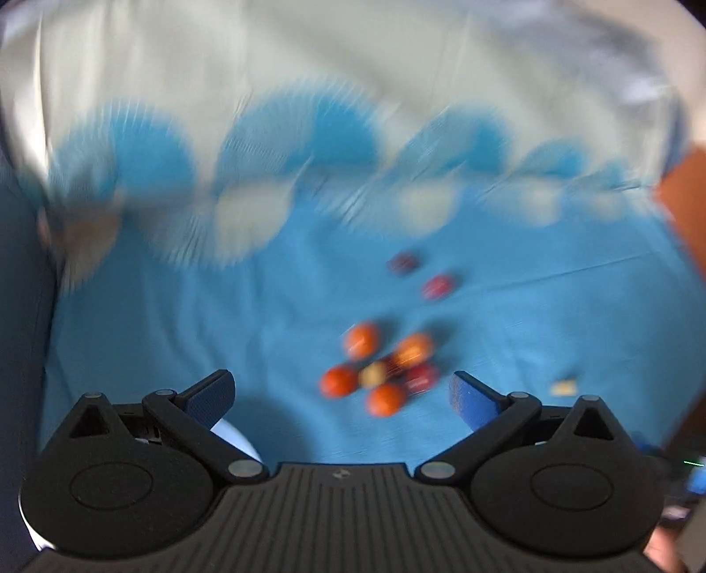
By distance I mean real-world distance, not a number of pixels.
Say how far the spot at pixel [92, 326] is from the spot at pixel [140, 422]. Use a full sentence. The spot at pixel [92, 326] and the spot at pixel [140, 422] sit about 40.0 cm from each other.
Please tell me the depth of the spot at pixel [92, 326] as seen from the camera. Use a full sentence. From the lens, the spot at pixel [92, 326] is about 35.9 cm away.
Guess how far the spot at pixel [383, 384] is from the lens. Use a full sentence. Looking through the camera, the spot at pixel [383, 384] is about 36.1 cm away.
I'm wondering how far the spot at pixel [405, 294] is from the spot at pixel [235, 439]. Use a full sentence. The real-world distance between the spot at pixel [235, 439] and the spot at pixel [405, 294] is approximately 28.8 cm.
